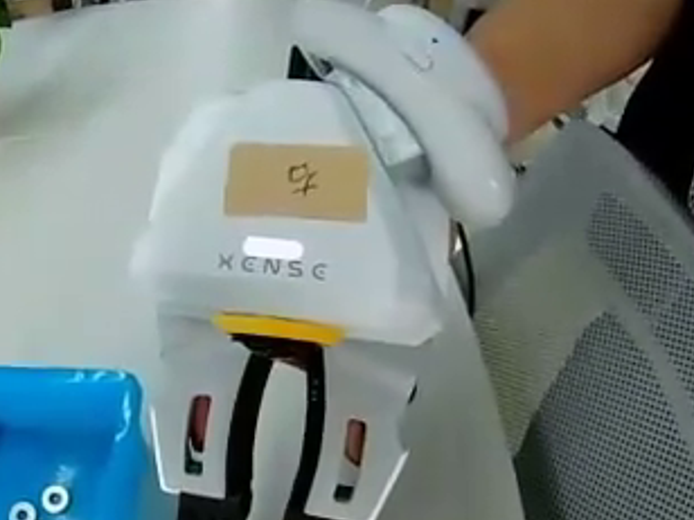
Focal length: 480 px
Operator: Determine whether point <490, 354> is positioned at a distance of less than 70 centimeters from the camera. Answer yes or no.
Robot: Yes.
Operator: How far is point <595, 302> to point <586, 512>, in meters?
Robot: 0.136 meters.
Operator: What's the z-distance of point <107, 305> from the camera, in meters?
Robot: 0.292 meters.
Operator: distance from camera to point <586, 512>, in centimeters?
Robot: 23.1 centimeters.
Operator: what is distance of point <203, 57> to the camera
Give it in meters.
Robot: 0.754 meters.
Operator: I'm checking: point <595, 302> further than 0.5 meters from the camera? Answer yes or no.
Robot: No.
